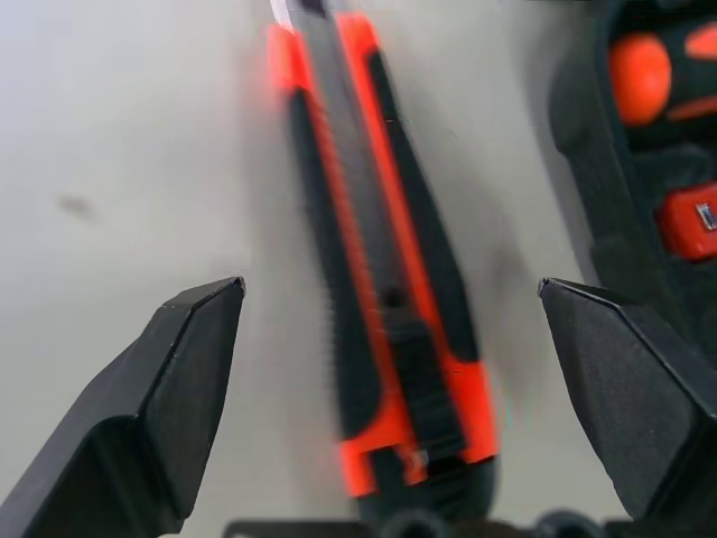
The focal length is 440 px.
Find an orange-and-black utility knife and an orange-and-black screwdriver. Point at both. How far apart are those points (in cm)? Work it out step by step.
Orange-and-black utility knife: pixel (419, 443), depth: about 9.6 cm
Orange-and-black screwdriver: pixel (663, 67), depth: about 10.7 cm
Difference across the image: about 10.8 cm
Depth difference = 10.7 - 9.6 = 1.1 cm
Straight-line distance = sqrt(difference across the image^2 + depth difference^2) = sqrt(10.8^2 + 1.1^2) = 10.9 cm
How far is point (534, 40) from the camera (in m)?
0.13
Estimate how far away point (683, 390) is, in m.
0.06
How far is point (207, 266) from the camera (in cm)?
10.7
